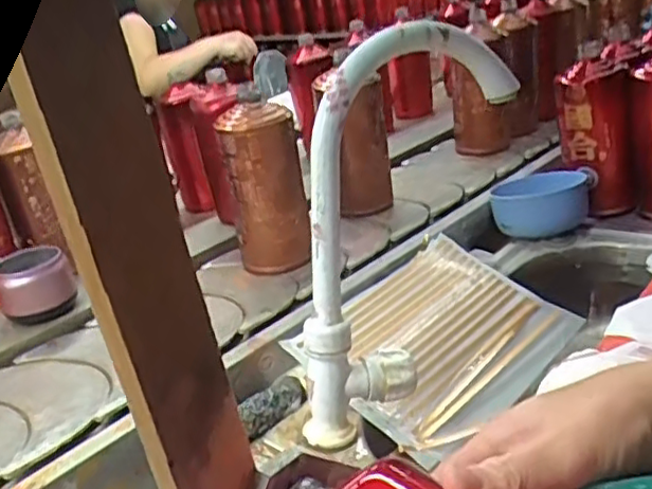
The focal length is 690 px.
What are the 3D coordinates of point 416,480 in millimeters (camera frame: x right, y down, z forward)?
(38, 100, 294)

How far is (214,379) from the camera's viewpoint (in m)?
0.293

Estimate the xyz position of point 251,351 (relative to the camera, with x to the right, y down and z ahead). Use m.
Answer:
(-0.063, 0.091, 0.590)

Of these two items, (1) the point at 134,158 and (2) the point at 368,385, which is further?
(2) the point at 368,385

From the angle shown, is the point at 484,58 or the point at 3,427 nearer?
the point at 484,58

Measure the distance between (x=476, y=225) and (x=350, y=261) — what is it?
0.498ft

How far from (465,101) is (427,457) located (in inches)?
17.93

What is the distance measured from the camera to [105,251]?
0.819 feet

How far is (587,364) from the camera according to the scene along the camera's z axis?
55.4cm

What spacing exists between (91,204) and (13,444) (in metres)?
0.373

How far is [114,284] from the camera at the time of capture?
25.4 centimetres

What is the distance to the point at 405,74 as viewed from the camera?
3.374ft

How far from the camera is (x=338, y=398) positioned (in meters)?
0.506

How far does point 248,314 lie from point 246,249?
0.097 meters

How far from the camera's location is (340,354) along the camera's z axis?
0.494m

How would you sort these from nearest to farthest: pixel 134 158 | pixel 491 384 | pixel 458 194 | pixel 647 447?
pixel 134 158 → pixel 647 447 → pixel 491 384 → pixel 458 194

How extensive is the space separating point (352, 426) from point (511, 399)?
0.167 m

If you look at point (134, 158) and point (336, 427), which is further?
point (336, 427)

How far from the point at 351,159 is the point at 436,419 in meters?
0.342

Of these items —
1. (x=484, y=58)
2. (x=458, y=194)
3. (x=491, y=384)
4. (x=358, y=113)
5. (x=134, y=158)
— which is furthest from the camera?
(x=458, y=194)

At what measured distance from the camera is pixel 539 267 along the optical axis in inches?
29.91

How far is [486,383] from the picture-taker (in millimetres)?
624

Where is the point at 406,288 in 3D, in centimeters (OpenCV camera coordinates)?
(7.5, 4.1, 64.3)
